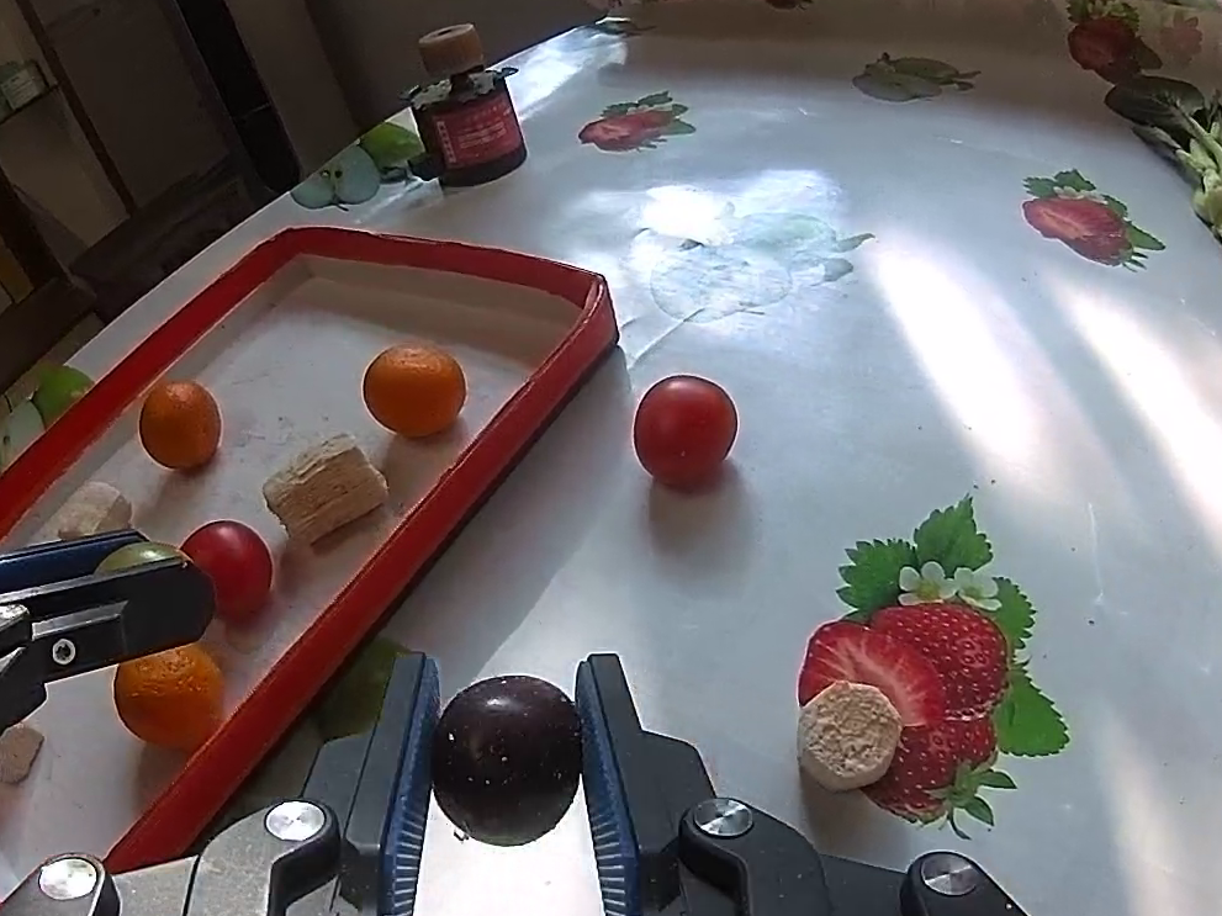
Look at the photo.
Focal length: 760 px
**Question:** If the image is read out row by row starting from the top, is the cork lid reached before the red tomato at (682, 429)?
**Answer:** Yes.

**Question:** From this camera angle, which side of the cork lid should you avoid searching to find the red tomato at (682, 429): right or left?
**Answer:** Left.

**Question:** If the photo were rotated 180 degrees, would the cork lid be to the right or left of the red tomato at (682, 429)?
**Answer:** Right.

